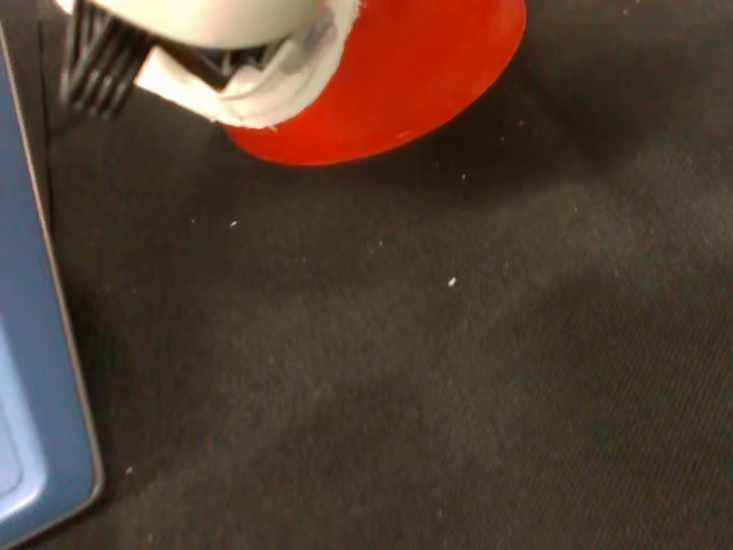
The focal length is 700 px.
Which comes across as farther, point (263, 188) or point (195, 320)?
point (263, 188)

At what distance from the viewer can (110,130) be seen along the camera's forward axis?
22.2cm

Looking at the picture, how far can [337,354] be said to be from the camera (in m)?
0.139

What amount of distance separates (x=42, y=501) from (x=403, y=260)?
0.080m

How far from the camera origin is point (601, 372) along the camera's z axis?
11.9 cm

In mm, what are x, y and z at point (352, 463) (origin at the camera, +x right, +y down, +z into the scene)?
(-3, 33, 123)

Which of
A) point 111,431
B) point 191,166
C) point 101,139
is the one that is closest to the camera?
point 111,431

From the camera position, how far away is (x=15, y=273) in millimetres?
133

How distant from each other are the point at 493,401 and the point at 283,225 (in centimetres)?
7.2

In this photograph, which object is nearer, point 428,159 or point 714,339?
point 714,339

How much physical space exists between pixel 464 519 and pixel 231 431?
49 mm

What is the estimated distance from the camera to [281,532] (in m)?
0.119

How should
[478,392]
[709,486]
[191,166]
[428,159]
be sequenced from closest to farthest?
1. [709,486]
2. [478,392]
3. [428,159]
4. [191,166]

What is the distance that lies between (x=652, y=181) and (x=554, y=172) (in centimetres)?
2.0

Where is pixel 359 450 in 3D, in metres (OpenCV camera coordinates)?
(-0.002, 0.031, 0.124)

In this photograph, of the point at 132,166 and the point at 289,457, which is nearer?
the point at 289,457

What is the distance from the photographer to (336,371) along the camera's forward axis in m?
0.136

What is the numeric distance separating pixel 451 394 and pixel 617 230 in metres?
0.046

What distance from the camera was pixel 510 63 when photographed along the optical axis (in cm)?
18.0

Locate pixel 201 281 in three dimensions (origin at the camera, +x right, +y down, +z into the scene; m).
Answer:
(-0.040, 0.001, 0.165)

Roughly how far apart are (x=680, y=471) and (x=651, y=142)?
0.238ft

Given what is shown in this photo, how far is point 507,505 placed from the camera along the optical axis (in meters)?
0.110

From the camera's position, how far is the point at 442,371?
129 millimetres
